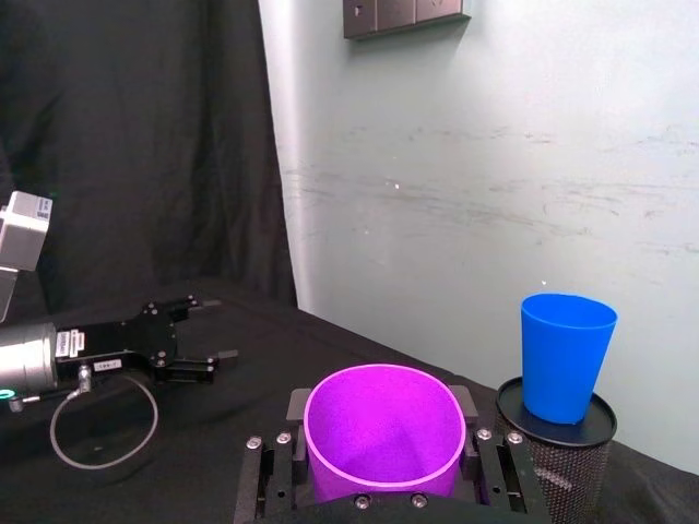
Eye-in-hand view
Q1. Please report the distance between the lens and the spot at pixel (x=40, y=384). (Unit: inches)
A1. 13.8 inches

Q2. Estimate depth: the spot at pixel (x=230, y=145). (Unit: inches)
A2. 37.9 inches

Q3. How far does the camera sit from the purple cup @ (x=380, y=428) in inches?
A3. 6.5 inches

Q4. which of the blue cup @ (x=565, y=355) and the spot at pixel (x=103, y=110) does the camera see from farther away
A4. the spot at pixel (x=103, y=110)

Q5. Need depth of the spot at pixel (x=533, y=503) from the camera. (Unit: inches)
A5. 4.5 inches

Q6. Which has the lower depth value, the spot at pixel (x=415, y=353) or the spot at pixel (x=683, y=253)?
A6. the spot at pixel (x=683, y=253)

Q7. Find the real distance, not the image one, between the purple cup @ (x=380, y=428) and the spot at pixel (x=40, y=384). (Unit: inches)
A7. 12.8 inches

